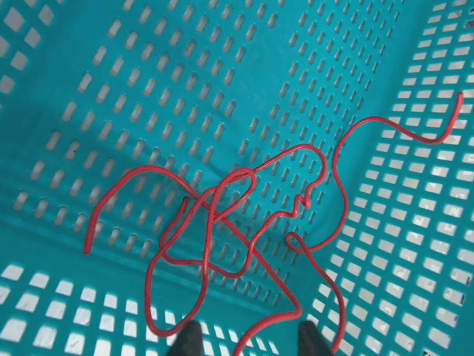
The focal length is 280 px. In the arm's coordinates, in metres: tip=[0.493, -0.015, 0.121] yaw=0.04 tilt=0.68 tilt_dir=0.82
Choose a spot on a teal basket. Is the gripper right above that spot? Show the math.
Teal basket: pixel (46, 42)
Spot straight below the gripper: (158, 255)
Gap right in the picture ~ -0.058 m
Gap up in the picture ~ 0.111 m
Picture right, in the arm's axes = (cos(yaw), sin(yaw)) = (cos(0.04), sin(0.04)) = (0.999, 0.040)
Picture up, in the arm's axes = (-sin(yaw), cos(yaw)) = (-0.040, 0.999)
Move = gap right * picture right + gap up * picture up = -0.058 * (0.999, 0.040) + 0.111 * (-0.040, 0.999) = (-0.062, 0.109) m
Goal = tip + move = (0.493, -0.015) + (-0.062, 0.109) = (0.431, 0.094) m
Length of the move = sqrt((-0.062)**2 + 0.109**2) = 0.125 m
Lined up (within 0.02 m)? 0.125 >= 0.02, so no
